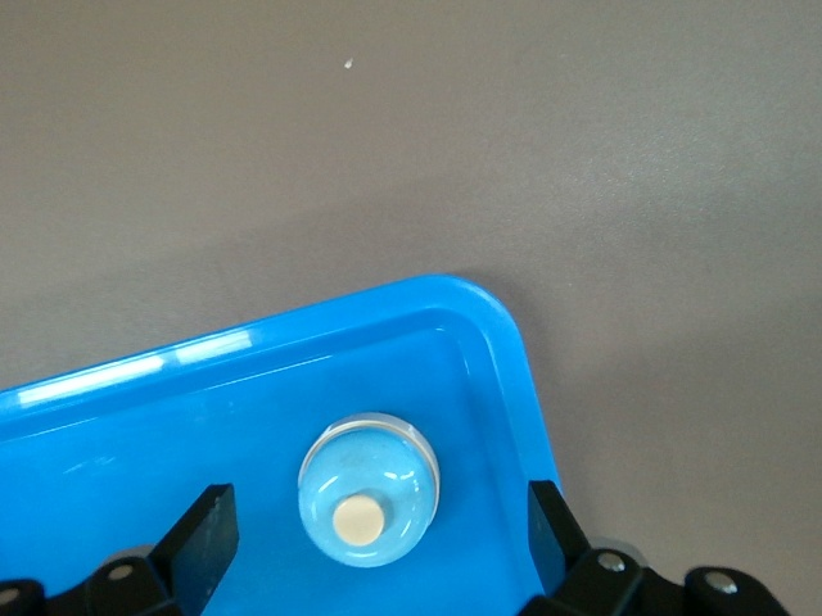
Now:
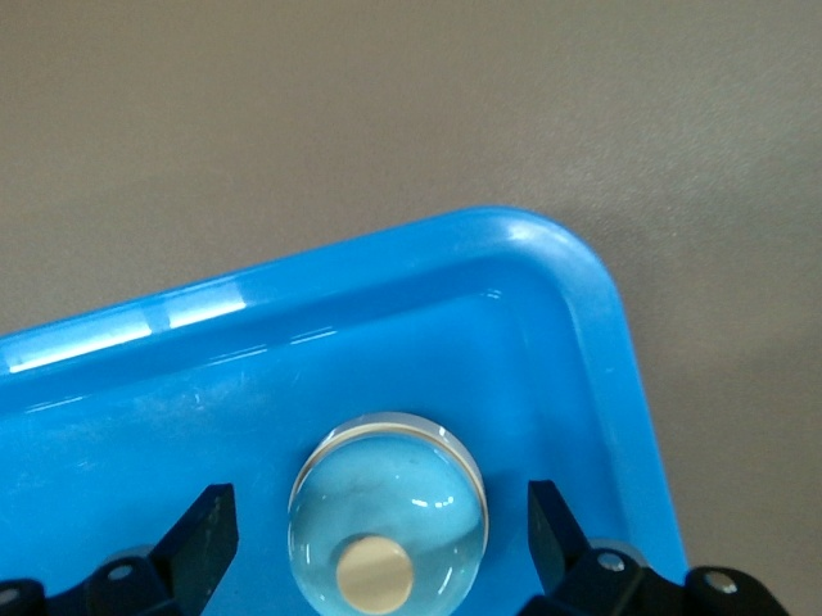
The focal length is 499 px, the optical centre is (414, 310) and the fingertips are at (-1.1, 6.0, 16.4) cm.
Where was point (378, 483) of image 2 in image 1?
[360, 461]
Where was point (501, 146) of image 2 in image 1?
[448, 222]
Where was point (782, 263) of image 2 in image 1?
[644, 304]
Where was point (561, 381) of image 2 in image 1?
[487, 390]
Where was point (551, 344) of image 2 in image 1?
[480, 365]
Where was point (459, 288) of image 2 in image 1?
[416, 326]
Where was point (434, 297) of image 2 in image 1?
[400, 332]
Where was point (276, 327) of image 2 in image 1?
[283, 356]
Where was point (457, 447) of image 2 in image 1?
[417, 436]
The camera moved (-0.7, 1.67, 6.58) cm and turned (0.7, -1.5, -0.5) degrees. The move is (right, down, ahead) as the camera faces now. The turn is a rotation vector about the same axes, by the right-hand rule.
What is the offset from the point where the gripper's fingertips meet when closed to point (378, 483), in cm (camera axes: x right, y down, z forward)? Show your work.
Match in image 1: (360, 461)
Lens distortion: small, but the shift is too small to rely on once the turn is undone
Depth ~ 13.6 cm
Right of the camera = (x - centre x) * depth / focal length = (378 - 414) * 13.6 / 499 = -1.0 cm
Down from the camera = (y - centre y) * depth / focal length = (483 - 310) * 13.6 / 499 = 4.7 cm
From the fingertips = (right, down, depth) - fingertips = (-1.0, 4.7, 13.6) - (-1.1, 6.0, 16.4) = (0.1, -1.3, -2.8) cm
Would closing now pinch that exact spot? maybe
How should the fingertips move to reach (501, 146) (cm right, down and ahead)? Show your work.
Match in image 1: (448, 222)
Lens distortion: small
With the camera's turn undone = (448, 222) rotated by (-0.7, 1.5, 0.5) degrees = (462, 228)
Parallax in y = 228 - 146 = 82 px
Pixels from centre = 228 - 310 = -82 px
Depth = (focal length * move down - pixels from centre * move ahead) / parallax = (499 * 1.67 - (-82) * 6.58) / 82 = (833.33 - (-539.56)) / 82 = 1372.89 / 82 = 16.7 cm
Right of the camera = (x - centre x) * depth / focal length = (501 - 414) * 16.7 / 499 = 2.9 cm
Down from the camera = (y - centre y) * depth / focal length = (146 - 310) * 16.7 / 499 = -5.5 cm
From the fingertips = (right, down, depth) - fingertips = (2.9, -5.5, 16.7) - (-1.1, 6.0, 16.4) = (4.0, -11.5, 0.3) cm
Would closing now pinch that exact spot? no
